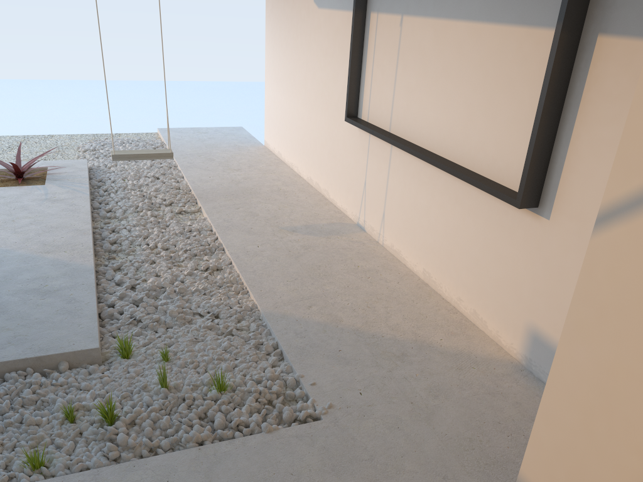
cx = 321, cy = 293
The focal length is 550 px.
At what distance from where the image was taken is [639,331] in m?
1.13

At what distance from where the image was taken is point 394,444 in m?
2.17

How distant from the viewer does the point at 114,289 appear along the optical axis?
124 inches

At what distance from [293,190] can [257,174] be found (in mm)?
567

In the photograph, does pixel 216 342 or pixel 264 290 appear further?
pixel 264 290

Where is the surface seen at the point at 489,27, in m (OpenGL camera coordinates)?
(0.79, 1.25, -2.61)

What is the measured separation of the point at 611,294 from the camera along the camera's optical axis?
1.19 m

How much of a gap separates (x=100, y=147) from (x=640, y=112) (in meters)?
5.95

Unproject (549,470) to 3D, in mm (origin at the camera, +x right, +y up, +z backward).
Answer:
(590, -458, -1432)

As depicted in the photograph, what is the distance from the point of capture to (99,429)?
2.14m

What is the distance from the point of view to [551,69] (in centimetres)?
218

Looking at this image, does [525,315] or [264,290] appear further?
[264,290]

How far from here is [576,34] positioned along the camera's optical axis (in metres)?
2.15

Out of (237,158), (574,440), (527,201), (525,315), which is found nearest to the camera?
(574,440)

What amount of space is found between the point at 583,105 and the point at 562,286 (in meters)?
0.75

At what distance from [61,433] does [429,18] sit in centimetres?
276

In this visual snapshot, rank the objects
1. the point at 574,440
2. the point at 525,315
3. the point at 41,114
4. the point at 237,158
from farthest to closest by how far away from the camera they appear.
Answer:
the point at 41,114
the point at 237,158
the point at 525,315
the point at 574,440

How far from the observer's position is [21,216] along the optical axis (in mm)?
3892

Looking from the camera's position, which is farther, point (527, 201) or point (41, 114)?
point (41, 114)

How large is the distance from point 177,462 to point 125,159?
9.83ft

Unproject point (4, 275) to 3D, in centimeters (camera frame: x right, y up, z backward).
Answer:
(-177, 10, -311)

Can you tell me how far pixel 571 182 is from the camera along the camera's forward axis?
229 cm

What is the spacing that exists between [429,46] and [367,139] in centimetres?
97
